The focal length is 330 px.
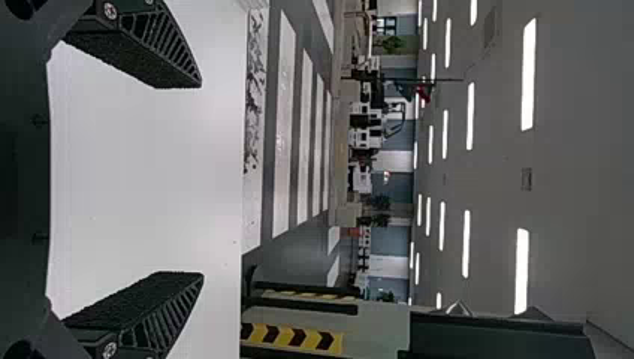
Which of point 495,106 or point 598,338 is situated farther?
point 495,106

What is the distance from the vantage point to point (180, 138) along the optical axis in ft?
1.383

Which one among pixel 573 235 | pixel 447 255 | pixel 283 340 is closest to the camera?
pixel 283 340

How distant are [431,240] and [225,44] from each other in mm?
10132

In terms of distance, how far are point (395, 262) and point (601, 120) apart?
9.960m

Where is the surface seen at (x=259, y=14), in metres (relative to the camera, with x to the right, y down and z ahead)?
(-0.508, -1.331, 2.623)

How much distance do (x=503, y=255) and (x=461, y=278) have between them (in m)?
2.191

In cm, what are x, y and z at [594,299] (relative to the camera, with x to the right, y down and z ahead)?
(213.1, 95.4, 252.1)

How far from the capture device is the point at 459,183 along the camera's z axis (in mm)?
6786

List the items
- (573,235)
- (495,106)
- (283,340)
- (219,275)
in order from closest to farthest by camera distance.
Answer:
(219,275) → (283,340) → (573,235) → (495,106)

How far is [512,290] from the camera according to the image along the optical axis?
401.3 cm

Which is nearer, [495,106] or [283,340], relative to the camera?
[283,340]

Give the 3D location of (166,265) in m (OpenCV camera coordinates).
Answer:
(-0.193, 0.109, 0.401)

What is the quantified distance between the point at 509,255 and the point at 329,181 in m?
3.455

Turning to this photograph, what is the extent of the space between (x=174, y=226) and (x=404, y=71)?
1143.1 cm

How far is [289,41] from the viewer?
3464 mm

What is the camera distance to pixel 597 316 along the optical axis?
2.476 m

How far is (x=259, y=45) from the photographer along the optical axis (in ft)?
8.681

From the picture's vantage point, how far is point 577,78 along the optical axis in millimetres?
2852

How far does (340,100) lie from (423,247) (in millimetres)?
6350

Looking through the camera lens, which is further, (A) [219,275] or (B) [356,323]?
(B) [356,323]

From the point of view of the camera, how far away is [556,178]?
3103 millimetres

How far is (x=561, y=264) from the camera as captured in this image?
116.77 inches
